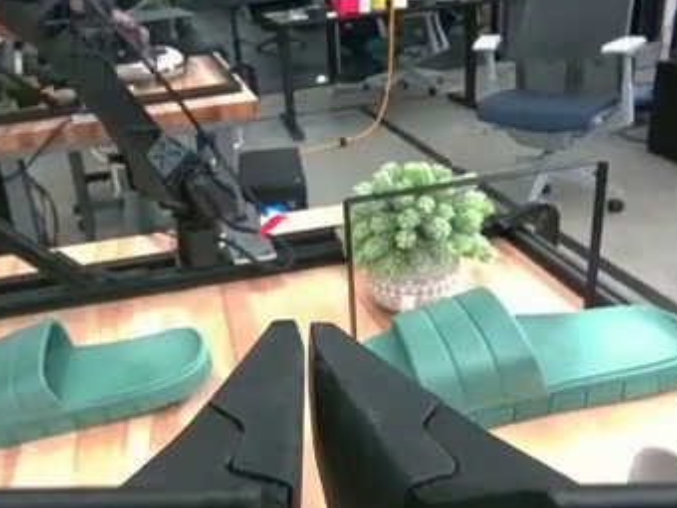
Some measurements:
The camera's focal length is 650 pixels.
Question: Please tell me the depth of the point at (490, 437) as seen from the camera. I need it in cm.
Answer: Close to 7.0 cm.

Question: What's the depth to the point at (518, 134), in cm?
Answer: 306.3 cm from the camera.

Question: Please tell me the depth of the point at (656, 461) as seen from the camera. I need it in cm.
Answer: Maybe 35.0 cm.

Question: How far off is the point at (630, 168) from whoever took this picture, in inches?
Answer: I'd estimate 140.1 in.

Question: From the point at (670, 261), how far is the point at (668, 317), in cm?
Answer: Roughly 233.0 cm.

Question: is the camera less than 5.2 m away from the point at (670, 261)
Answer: yes

